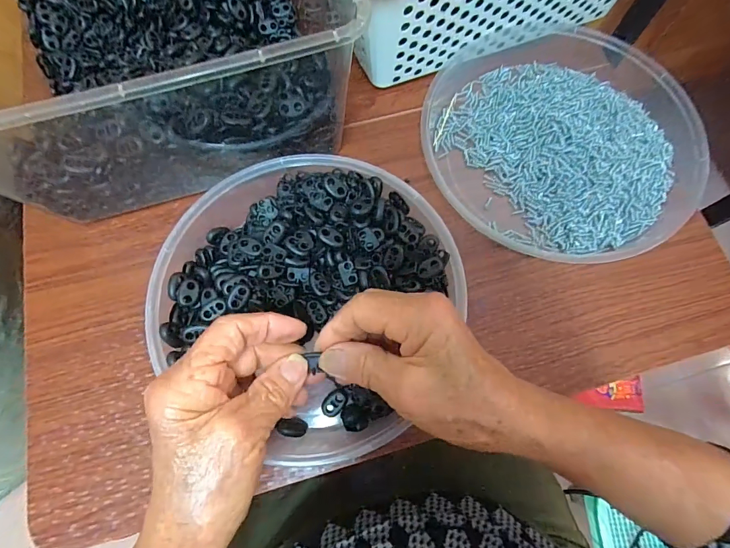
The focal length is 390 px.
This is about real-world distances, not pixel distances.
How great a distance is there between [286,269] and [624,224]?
0.283 m

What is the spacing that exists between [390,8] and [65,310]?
1.154 ft

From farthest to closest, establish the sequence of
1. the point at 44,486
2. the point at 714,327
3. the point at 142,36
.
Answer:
the point at 142,36
the point at 714,327
the point at 44,486

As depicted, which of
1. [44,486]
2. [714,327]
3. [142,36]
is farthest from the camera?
[142,36]

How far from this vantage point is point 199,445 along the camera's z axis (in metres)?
0.172

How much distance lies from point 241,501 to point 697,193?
1.293 ft

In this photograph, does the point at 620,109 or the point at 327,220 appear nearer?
the point at 327,220

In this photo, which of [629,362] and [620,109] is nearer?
[629,362]

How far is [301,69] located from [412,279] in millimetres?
190

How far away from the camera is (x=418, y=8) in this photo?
30.2 centimetres

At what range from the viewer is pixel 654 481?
202mm

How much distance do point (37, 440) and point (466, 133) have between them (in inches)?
17.01

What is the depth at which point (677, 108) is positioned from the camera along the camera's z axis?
0.344 meters

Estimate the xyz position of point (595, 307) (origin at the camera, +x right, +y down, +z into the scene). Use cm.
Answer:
(19.2, 2.8, 32.5)

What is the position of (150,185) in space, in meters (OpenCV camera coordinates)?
(-0.174, -0.072, 0.316)

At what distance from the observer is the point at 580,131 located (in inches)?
13.10

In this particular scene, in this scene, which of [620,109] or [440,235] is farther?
[620,109]

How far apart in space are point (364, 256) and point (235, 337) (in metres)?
0.124

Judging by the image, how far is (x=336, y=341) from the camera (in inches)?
8.78

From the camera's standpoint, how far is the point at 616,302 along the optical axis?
0.327m

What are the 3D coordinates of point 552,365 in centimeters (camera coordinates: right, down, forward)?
(14.7, 7.2, 30.6)

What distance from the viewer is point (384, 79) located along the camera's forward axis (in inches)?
14.64

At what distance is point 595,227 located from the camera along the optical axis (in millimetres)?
325
